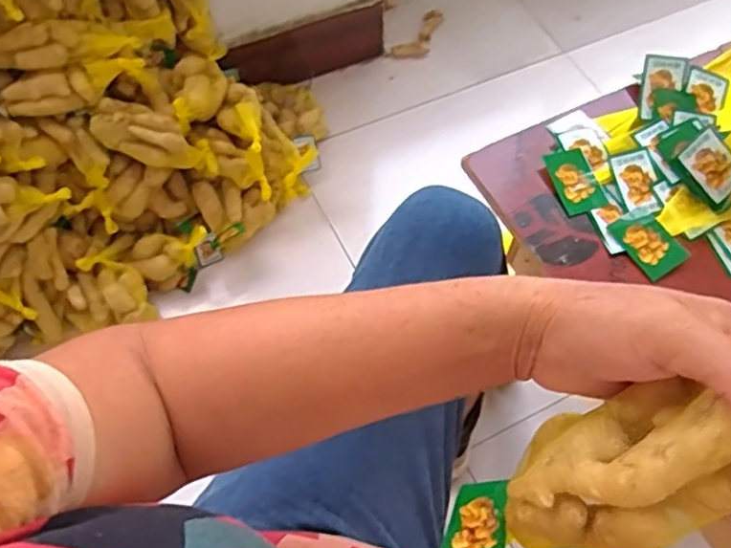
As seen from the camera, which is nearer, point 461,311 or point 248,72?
point 461,311

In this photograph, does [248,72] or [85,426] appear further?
[248,72]

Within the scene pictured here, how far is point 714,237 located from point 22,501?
52.6 centimetres

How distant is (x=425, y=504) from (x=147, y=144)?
68.0cm

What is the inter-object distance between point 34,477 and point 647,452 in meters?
0.239

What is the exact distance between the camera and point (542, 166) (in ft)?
1.885

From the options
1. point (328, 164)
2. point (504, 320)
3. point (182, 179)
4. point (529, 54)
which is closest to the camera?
point (504, 320)

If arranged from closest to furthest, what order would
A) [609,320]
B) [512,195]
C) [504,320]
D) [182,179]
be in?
[609,320]
[504,320]
[512,195]
[182,179]

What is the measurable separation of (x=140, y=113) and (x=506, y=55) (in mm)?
739

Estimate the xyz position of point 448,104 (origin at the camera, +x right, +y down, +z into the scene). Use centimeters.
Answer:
(15.9, -32.2, 125.4)

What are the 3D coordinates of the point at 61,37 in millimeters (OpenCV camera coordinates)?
(-397, -310, 894)

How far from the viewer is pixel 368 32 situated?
1237mm

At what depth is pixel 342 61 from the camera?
4.122 feet

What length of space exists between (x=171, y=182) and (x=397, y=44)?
546 millimetres

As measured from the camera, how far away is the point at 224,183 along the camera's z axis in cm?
102.7

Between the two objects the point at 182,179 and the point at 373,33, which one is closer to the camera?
the point at 182,179

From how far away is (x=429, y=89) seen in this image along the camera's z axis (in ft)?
4.154

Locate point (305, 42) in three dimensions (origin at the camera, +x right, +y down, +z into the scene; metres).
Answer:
(-0.105, -0.413, 1.192)

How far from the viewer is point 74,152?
926 millimetres

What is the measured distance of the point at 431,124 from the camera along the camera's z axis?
123.2 cm

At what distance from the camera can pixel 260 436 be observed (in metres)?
0.329

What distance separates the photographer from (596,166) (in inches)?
22.52

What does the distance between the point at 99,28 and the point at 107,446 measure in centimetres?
80.0
